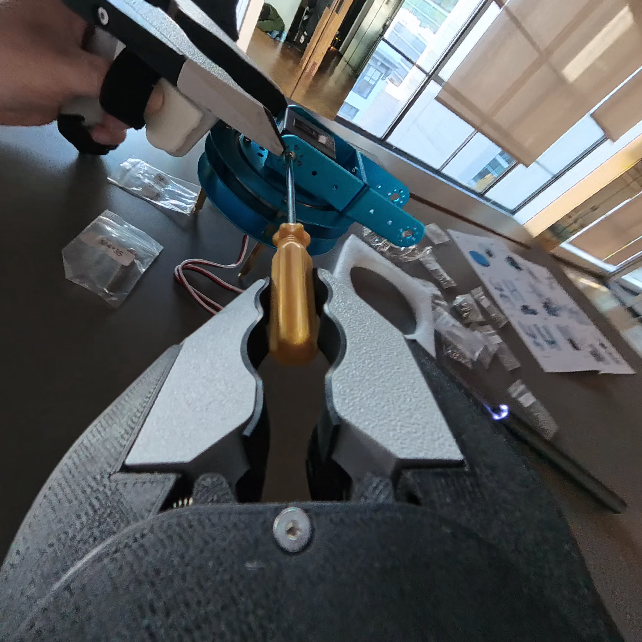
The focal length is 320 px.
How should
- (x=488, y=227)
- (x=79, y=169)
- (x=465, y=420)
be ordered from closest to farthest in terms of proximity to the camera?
(x=465, y=420) → (x=79, y=169) → (x=488, y=227)

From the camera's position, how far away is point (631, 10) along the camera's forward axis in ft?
11.144

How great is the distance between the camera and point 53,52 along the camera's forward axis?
0.148 metres

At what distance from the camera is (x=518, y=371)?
42.2cm

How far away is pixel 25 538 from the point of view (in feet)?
0.169

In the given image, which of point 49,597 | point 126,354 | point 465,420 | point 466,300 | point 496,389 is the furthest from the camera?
point 466,300

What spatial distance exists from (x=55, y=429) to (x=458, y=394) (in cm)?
15.9

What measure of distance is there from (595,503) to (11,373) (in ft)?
1.575

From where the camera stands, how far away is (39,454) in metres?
0.127

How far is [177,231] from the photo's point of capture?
233mm

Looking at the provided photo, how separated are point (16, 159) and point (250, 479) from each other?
245mm

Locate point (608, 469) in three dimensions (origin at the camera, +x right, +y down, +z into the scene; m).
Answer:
(0.325, 0.166, 0.401)

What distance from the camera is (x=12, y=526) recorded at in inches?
4.46

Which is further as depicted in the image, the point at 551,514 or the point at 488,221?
the point at 488,221

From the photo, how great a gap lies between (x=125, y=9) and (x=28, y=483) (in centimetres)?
20.6

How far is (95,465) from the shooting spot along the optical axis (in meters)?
0.062

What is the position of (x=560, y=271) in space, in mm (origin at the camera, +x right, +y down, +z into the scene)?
(659, -143, 934)

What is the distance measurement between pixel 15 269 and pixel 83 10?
0.128 m

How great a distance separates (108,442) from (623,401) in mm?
741

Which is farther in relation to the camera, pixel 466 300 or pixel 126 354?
pixel 466 300

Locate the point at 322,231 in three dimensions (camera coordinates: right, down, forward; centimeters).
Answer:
(0.0, -6.2, 21.6)

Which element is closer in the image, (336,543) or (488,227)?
(336,543)

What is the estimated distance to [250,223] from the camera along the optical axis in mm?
199
